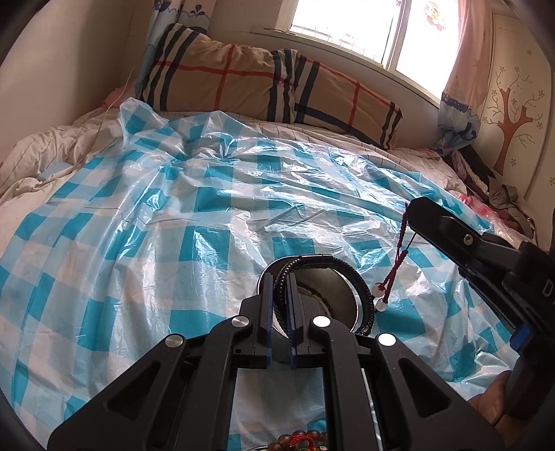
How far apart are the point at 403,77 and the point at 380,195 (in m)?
1.067

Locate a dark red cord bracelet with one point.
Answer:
[398,256]

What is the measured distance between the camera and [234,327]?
0.074m

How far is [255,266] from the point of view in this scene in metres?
0.243

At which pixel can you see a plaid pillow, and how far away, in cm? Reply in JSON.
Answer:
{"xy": [242, 83], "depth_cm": 66.5}

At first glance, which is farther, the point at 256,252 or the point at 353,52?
the point at 353,52

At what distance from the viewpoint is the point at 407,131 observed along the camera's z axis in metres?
0.977

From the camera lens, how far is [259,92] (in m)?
0.695

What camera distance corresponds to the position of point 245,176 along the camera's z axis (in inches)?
16.32

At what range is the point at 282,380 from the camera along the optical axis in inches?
6.01

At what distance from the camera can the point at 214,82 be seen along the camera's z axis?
2.093 feet

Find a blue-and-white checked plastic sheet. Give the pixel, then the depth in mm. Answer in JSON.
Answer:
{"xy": [173, 215], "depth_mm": 270}

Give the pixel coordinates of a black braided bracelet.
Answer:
(350, 277)

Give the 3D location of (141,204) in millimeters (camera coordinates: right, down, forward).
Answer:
(-203, -33, 277)

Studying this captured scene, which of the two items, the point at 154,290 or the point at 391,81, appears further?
the point at 391,81

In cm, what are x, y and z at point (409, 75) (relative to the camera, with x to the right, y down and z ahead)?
(84.1, -94.3, 89.2)

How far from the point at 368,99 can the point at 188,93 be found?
0.786 metres

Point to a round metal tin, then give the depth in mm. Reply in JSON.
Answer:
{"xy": [325, 291], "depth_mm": 187}

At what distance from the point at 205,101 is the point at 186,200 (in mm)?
558

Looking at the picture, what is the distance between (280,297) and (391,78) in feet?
4.143

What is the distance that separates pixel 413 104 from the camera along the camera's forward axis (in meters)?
0.901

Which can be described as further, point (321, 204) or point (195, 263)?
point (321, 204)

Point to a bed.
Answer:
(42, 162)
